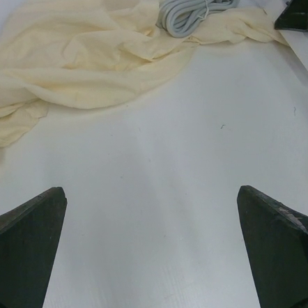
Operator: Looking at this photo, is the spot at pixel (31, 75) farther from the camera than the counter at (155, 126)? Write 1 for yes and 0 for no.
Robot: 0
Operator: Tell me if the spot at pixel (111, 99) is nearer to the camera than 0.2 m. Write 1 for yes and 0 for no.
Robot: 0
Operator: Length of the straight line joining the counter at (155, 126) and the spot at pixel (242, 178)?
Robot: 0.137 m
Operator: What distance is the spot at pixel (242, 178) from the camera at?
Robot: 0.407 m
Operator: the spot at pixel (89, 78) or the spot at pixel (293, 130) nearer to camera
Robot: the spot at pixel (89, 78)
